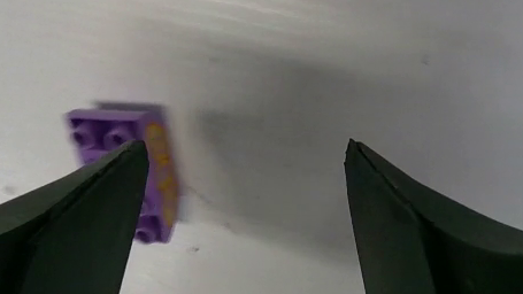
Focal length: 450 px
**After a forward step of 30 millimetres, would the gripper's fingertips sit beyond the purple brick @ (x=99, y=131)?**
Yes.

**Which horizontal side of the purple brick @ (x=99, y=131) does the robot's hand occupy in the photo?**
Right.

